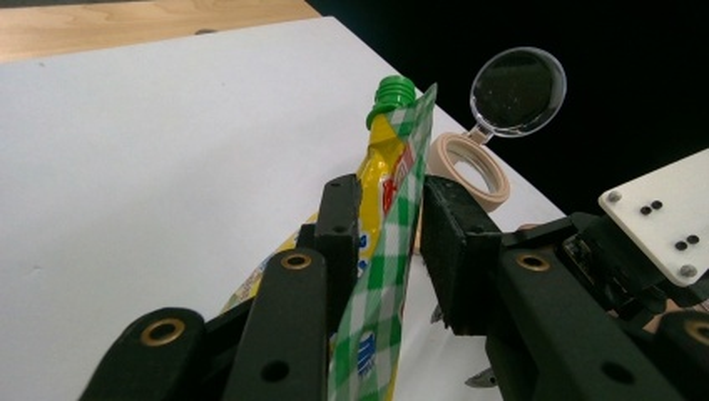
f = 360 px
Operator: Quick one: depth of the roll @ (472, 167)?
Robot: 34.8 cm
Operator: how much further back is the surface at (286, 179) compared to the surface at (351, 231)
Robot: 25.3 cm
Operator: What's the camera's distance to the surface at (191, 171)?
Robot: 29.0 cm
